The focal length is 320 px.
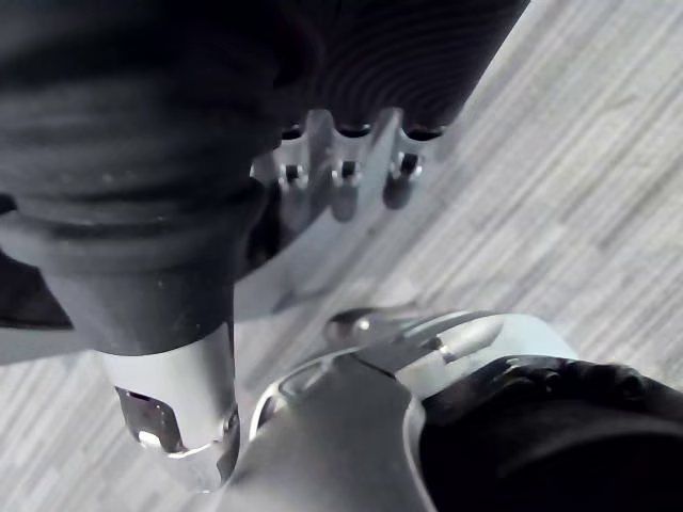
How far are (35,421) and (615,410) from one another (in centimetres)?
123.1

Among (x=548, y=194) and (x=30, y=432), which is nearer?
(x=548, y=194)

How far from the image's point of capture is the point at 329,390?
14.7cm

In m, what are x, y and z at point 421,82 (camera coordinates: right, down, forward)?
(0.022, -0.046, 0.079)

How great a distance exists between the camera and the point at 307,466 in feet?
0.370

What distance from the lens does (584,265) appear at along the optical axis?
0.490 m

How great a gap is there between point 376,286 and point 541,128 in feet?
1.175

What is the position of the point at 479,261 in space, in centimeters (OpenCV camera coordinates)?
(23.9, -0.9, 52.0)

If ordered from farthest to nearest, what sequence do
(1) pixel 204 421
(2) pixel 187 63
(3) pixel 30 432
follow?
1. (3) pixel 30 432
2. (1) pixel 204 421
3. (2) pixel 187 63

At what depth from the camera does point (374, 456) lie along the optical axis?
4.44 inches

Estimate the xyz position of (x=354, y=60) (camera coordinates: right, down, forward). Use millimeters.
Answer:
(5, -46, 71)

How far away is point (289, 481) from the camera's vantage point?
0.109 meters

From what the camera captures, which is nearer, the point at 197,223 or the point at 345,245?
the point at 197,223

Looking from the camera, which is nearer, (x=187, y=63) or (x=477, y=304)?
(x=187, y=63)

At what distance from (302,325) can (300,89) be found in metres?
0.549

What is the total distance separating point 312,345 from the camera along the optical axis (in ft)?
1.944

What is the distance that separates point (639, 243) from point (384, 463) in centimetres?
58.4

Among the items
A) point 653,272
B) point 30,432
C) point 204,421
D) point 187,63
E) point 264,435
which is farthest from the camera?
point 30,432

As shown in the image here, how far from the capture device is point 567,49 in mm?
487

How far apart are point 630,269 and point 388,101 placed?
0.591 m

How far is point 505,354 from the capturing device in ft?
0.621

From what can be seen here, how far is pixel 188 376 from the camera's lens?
0.069 m

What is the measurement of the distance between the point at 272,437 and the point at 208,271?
96 millimetres
